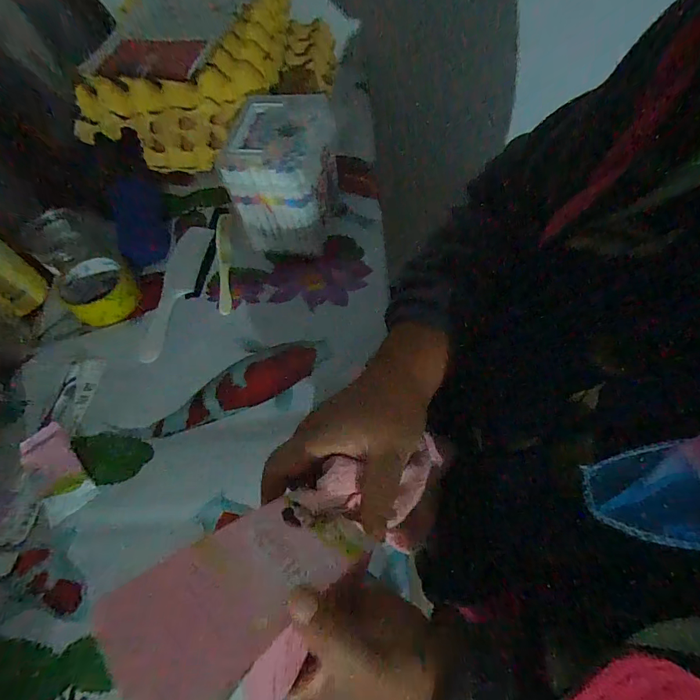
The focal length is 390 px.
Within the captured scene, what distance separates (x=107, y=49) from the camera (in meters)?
0.523

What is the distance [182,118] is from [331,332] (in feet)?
1.286

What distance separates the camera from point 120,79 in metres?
0.539

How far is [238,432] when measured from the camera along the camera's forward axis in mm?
435

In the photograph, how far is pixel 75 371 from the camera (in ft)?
1.616

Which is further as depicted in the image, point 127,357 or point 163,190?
point 163,190

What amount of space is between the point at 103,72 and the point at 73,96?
60 millimetres

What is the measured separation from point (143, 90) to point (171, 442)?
0.481m

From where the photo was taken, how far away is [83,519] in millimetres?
406

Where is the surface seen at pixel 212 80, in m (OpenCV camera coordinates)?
(-0.190, -0.373, 0.543)

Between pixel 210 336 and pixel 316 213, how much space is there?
209 mm

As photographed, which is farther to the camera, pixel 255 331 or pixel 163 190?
pixel 163 190

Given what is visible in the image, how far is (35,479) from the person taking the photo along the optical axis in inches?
16.60

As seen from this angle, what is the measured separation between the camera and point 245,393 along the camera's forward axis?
467 millimetres

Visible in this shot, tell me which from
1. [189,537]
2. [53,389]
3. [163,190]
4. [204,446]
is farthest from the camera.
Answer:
[163,190]

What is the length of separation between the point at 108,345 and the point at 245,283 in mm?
194

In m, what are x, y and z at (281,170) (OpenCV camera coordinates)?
(-0.077, -0.203, 0.444)

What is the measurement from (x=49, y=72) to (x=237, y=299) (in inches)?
15.74

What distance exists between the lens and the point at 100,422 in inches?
17.93

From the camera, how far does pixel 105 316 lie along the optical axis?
523mm

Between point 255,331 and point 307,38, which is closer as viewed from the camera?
point 255,331

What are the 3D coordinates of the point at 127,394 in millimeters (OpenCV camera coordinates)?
(-269, 54, 475)

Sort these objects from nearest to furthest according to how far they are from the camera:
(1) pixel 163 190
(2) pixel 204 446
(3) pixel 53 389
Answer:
(2) pixel 204 446
(3) pixel 53 389
(1) pixel 163 190
